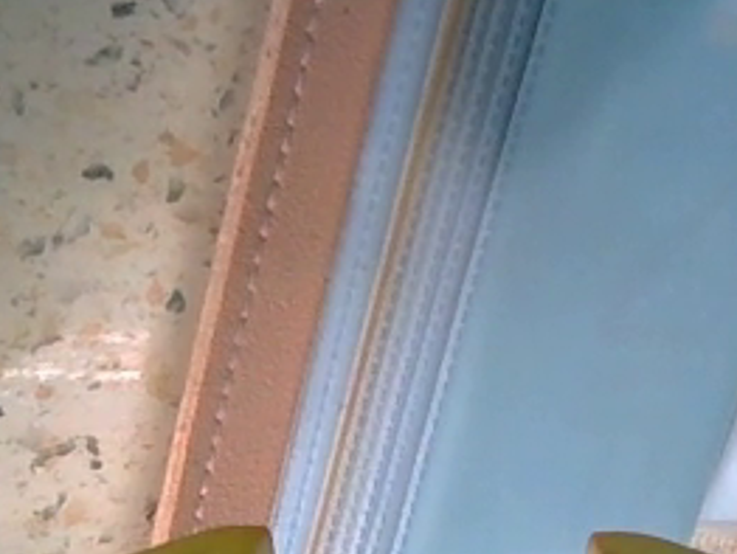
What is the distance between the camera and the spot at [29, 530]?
Roughly 4.6 in
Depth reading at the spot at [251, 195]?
Roughly 4.2 in
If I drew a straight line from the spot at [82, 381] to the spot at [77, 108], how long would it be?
Roughly 1.1 in
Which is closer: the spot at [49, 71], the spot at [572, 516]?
The spot at [49, 71]
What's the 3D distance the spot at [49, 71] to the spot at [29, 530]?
Roughly 1.9 in
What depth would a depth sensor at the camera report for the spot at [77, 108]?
Roughly 4.0 in
